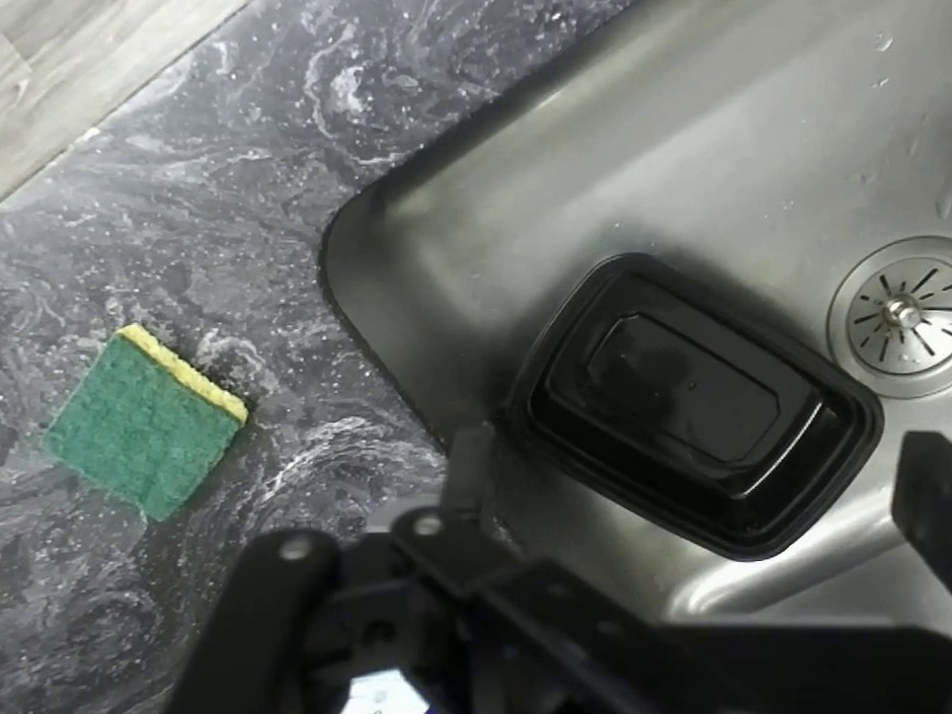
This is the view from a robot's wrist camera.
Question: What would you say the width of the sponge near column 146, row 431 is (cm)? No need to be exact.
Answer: 7 cm

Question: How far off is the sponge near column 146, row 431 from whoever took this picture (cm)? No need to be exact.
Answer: 36 cm

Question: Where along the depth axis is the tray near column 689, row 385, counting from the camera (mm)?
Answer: 509 mm

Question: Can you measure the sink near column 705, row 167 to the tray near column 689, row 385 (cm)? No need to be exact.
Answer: 14 cm

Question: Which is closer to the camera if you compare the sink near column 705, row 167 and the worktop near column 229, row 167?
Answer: the worktop

